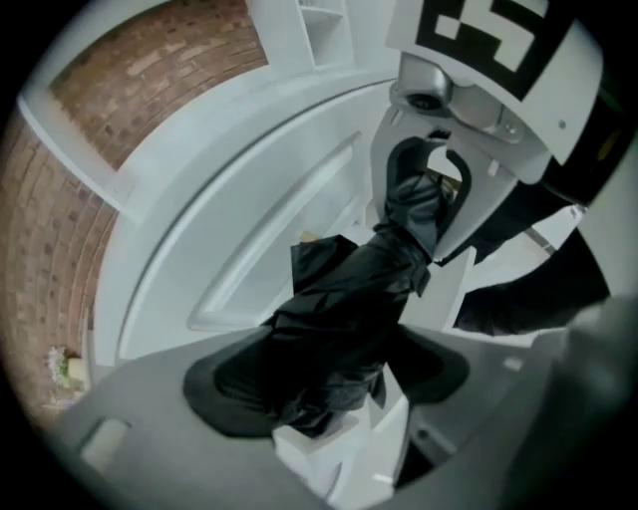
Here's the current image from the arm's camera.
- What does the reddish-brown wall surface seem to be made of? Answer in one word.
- Brick
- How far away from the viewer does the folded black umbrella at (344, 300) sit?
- 10.3 centimeters
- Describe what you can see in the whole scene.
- A crumpled or folded black fabric item, possibly an umbrella, is between the parts of a grey gripper. Behind it is a white panelled surface that looks like a door, with reddish-brown brickwork to the left. Part of a black-and-white square marker shows near the top right.
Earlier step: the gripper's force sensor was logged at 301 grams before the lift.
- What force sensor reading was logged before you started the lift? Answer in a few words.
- 301 grams
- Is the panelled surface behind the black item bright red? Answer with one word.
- No
